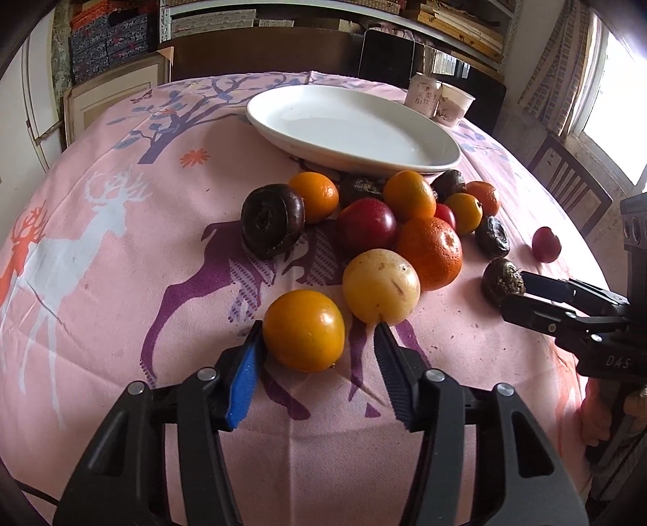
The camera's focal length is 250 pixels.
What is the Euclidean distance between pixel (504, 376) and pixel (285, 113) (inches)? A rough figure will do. 14 in
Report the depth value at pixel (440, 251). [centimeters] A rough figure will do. 13 cm
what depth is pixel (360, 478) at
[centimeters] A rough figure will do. 8 cm
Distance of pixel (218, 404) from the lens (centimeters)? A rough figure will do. 7 cm
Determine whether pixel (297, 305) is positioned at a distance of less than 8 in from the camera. yep
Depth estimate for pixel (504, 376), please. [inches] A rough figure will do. 5 in
